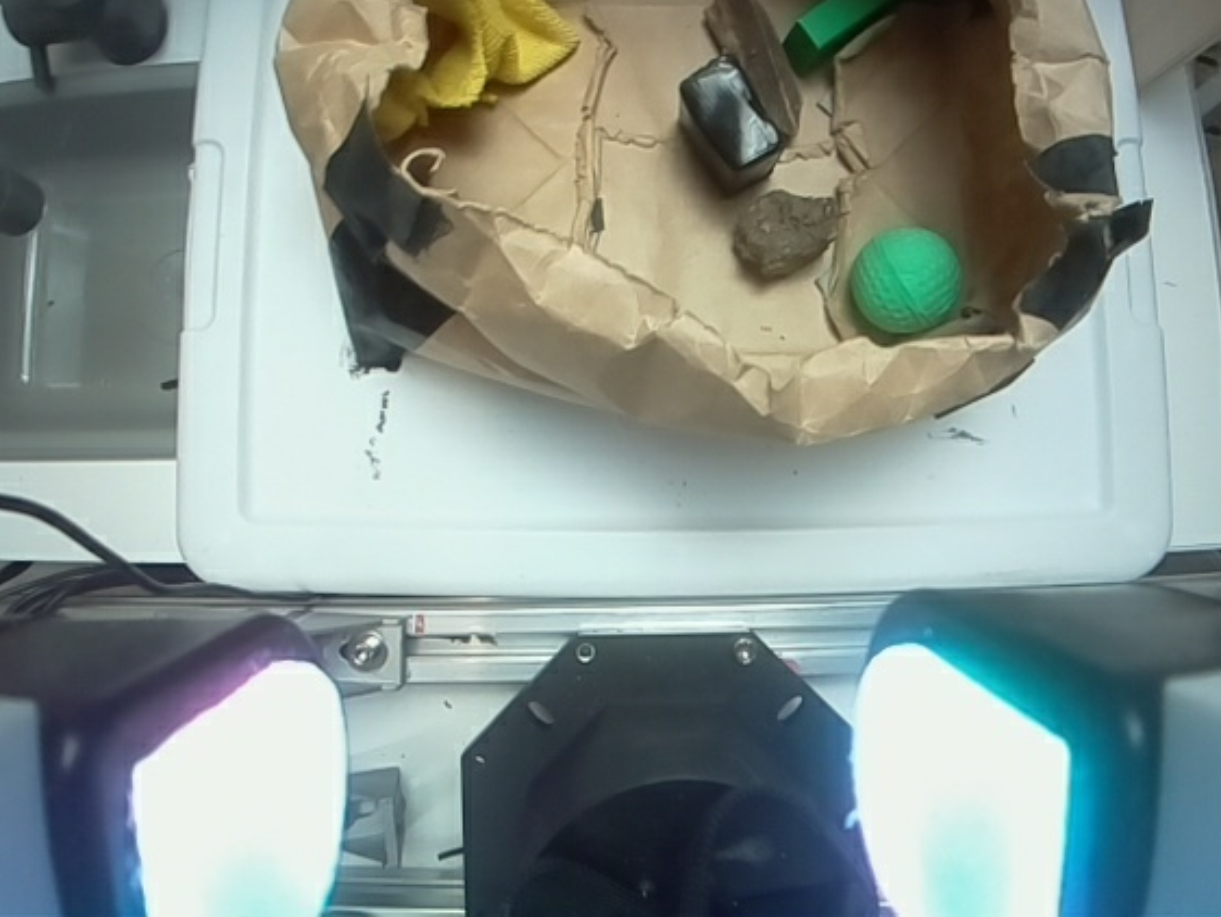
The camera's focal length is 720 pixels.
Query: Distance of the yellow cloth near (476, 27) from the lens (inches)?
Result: That's 10.0 in.
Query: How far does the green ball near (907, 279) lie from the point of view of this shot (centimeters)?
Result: It's about 25.6 cm away.
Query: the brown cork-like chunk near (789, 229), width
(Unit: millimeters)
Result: Maybe 37 mm.
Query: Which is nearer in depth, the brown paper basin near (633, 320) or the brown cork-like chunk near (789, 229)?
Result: The brown paper basin is closer to the camera.
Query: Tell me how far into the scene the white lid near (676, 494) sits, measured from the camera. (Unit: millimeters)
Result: Looks like 281 mm.
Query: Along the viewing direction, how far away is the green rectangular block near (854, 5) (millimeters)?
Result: It's about 271 mm away.
